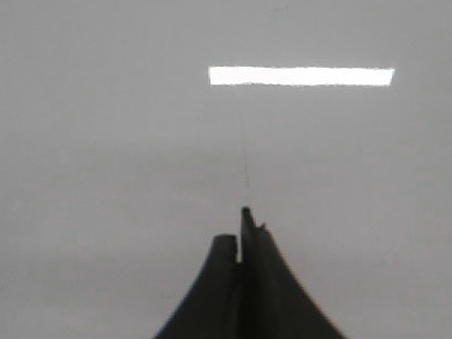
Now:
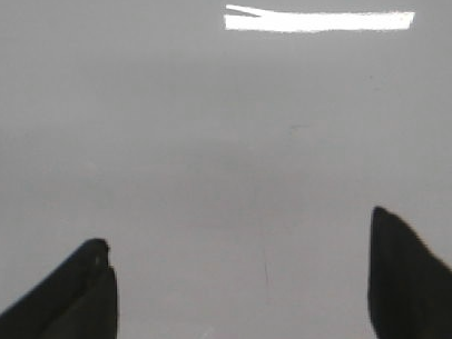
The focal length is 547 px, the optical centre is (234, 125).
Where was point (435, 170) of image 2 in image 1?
[429, 50]
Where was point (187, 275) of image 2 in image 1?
[158, 177]
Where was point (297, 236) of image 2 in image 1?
[280, 127]
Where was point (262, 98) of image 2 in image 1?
out of view
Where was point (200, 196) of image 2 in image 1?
[174, 86]
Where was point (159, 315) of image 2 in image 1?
[126, 223]
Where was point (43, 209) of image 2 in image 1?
out of view
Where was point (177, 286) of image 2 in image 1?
[146, 190]
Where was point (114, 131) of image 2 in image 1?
[80, 18]
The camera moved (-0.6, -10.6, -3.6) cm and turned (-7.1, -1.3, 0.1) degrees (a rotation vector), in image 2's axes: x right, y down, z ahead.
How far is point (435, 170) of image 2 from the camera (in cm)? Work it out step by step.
Match in image 1: (429, 50)
Lens distortion: small
Without the rotation = (429, 50) rotated by (7.1, 1.3, -0.1) degrees = (448, -22)
Disparity in y = -22 - 170 = -192 px
Pixels from centre = -22 - 125 = -147 px
Depth = (focal length · move down - pixels from centre · move ahead) / disparity = (547 · (-10.6) - (-147) · (-3.6)) / (-192) = (-5798.2 - 529.2) / (-192) = -6327.4 / (-192) = 33.0 cm
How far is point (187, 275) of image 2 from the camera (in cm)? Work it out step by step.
Match in image 1: (158, 177)
Lens distortion: small
Without the rotation = (158, 177) rotated by (7.1, 1.3, -0.1) degrees = (171, 109)
Disparity in y = 109 - 275 = -166 px
Pixels from centre = 109 - 125 = -16 px
Depth = (focal length · move down - pixels from centre · move ahead) / disparity = (547 · (-10.6) - (-16) · (-3.6)) / (-166) = (-5798.2 - 57.6) / (-166) = -5855.8 / (-166) = 35.3 cm
